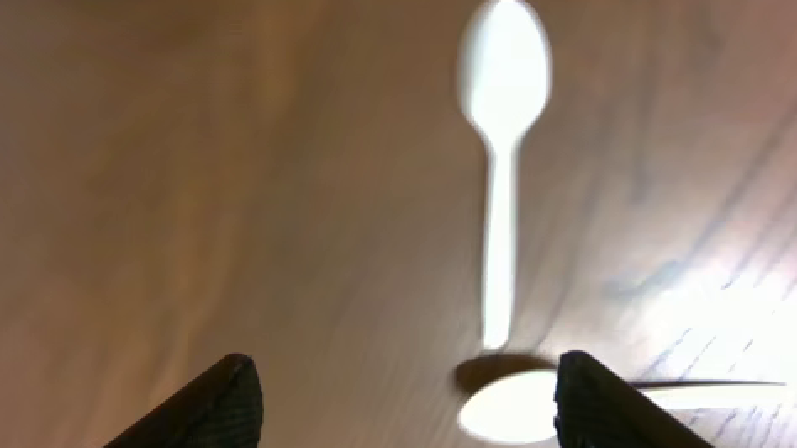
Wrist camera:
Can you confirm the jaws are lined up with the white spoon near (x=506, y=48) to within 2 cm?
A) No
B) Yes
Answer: A
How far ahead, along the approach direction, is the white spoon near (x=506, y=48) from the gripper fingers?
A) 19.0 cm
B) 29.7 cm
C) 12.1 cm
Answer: A
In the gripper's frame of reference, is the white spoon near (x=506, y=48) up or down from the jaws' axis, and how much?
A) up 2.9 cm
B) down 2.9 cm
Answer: A
